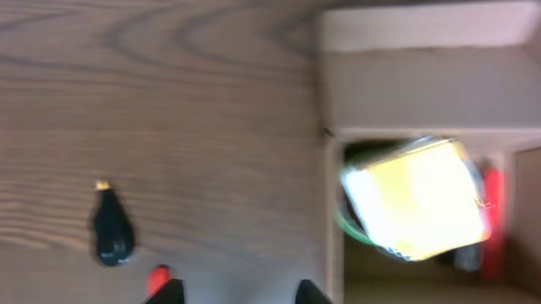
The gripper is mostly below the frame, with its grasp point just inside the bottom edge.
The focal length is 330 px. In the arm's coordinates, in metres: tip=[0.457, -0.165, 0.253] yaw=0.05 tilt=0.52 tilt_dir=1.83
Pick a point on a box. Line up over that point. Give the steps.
Box: at (437, 69)
Where the gripper would land: (264, 224)
Offset right in the picture ~ 0.166 m
Offset up in the picture ~ 0.152 m
Picture right, in the arm's axes = (cos(yaw), sin(yaw)) = (cos(0.05), sin(0.05)) = (0.999, 0.050)
Picture up, in the arm's axes = (-sin(yaw), cos(yaw)) = (-0.050, 0.999)
Move = offset right * picture right + offset up * picture up = 0.166 * (0.999, 0.050) + 0.152 * (-0.050, 0.999) = (0.158, 0.160) m
Goal = tip + move = (0.457, -0.165) + (0.158, 0.160) = (0.615, -0.005) m
Length of the move = sqrt(0.158**2 + 0.160**2) = 0.225 m
Lined up already (within 0.02 m)? 0.225 >= 0.02, so no
